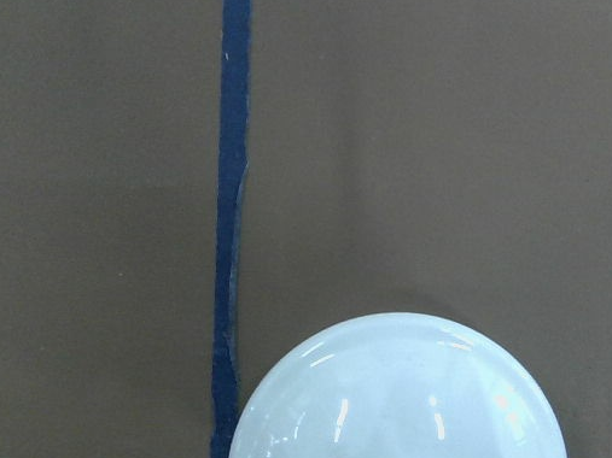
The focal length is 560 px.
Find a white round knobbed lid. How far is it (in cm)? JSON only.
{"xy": [396, 411], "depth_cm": 17.9}
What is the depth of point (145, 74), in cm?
19.0
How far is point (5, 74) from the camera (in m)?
0.189
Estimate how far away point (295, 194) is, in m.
0.191
